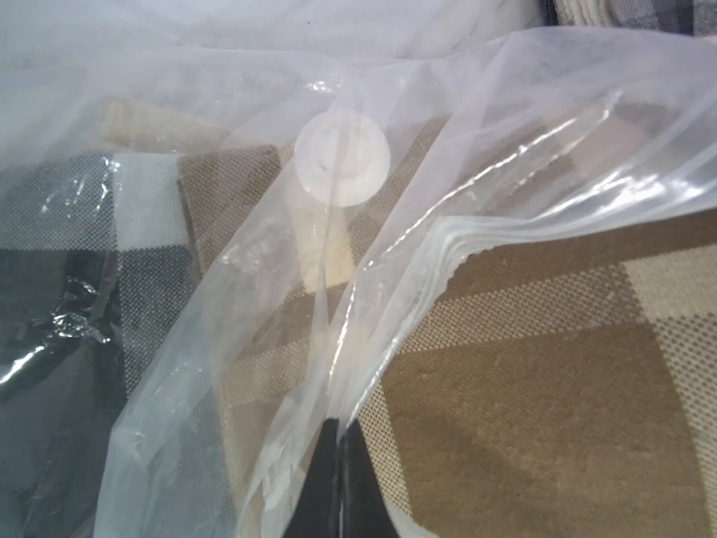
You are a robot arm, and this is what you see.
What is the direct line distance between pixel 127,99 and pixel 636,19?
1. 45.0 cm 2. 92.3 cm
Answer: 1
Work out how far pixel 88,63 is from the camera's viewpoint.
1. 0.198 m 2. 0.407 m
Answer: 1
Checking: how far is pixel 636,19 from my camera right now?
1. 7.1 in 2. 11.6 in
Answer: 2
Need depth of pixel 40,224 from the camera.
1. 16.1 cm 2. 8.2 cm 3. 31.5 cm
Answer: 1
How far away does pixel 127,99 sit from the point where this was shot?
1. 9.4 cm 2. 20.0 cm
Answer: 2
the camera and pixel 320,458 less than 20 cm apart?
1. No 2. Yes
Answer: 2
